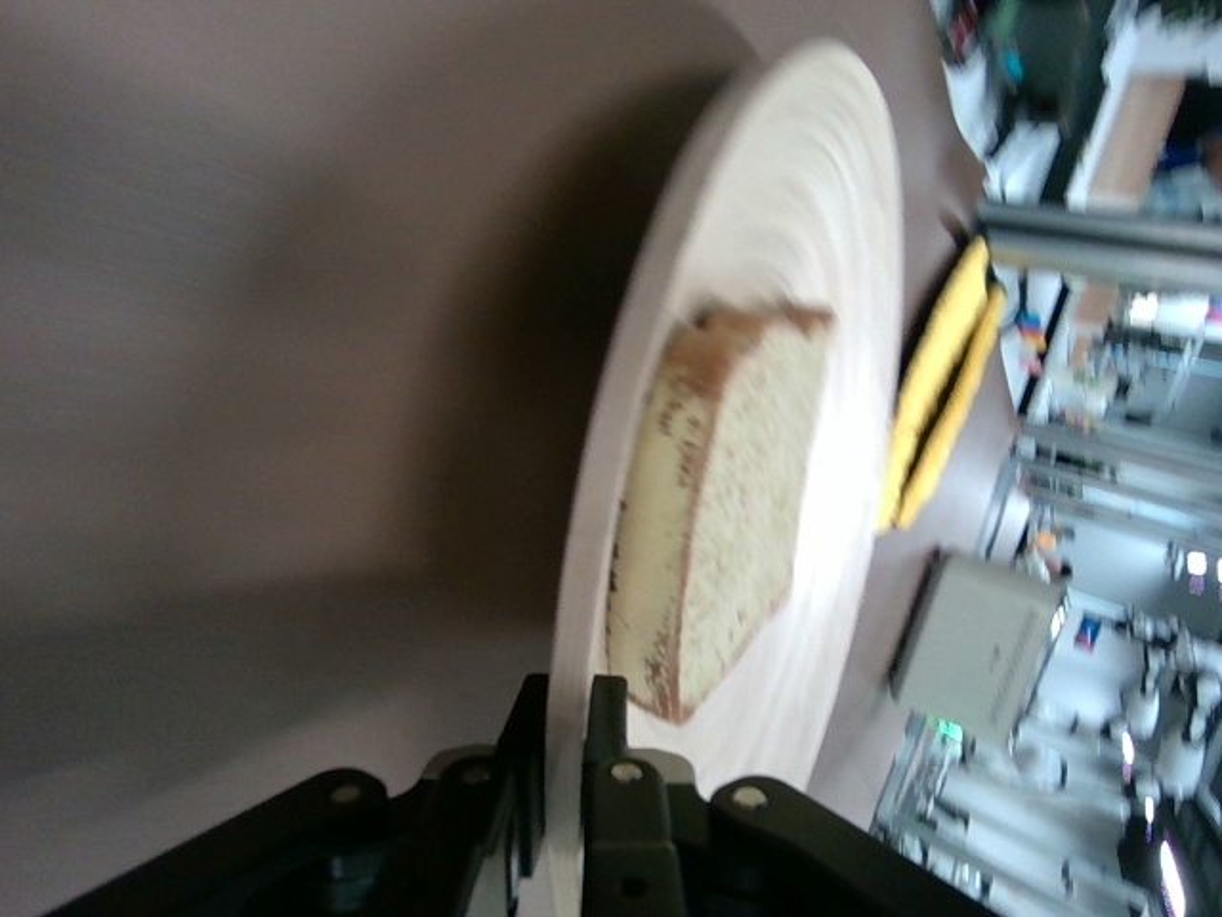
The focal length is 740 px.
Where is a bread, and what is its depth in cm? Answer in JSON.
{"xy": [707, 535], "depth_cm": 18.1}
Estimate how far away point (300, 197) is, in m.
0.13
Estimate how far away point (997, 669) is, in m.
1.02
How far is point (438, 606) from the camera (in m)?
0.19
